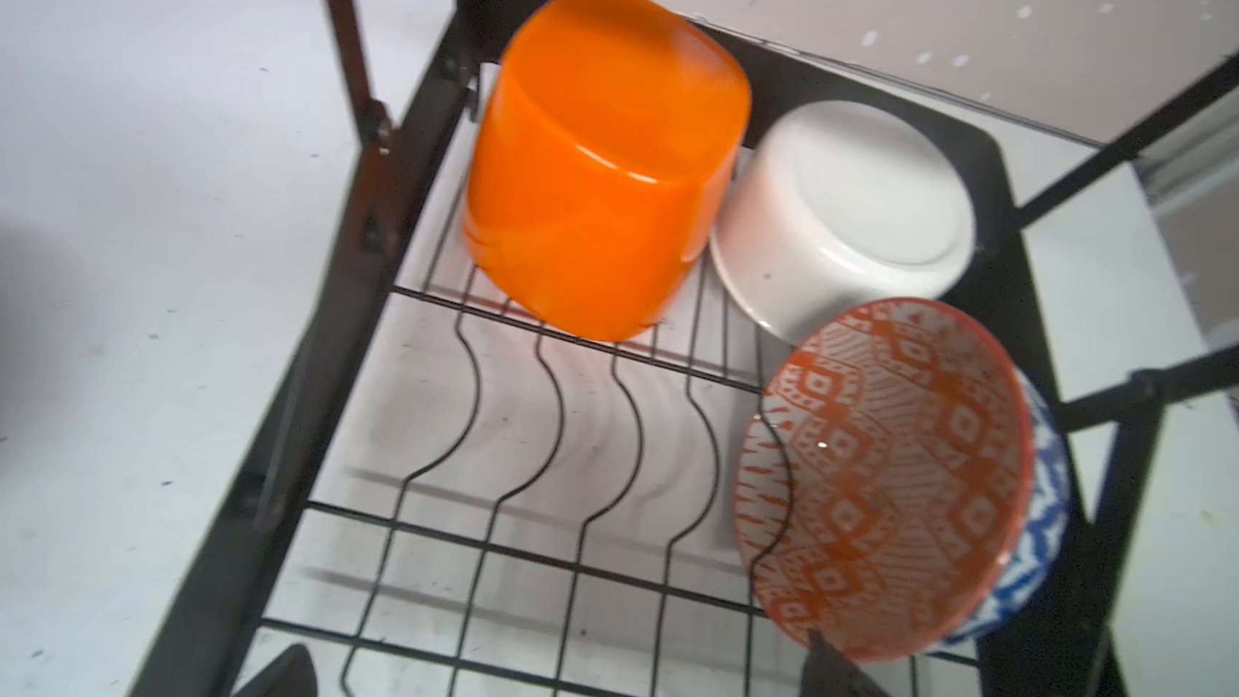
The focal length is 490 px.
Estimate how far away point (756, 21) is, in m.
0.39
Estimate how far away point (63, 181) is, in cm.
22.7
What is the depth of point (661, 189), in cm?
16.1
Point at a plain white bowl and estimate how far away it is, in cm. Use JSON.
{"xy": [846, 217], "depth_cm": 20.1}
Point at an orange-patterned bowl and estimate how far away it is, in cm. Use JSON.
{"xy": [889, 427], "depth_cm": 19.9}
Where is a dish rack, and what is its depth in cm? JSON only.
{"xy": [474, 524], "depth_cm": 20.0}
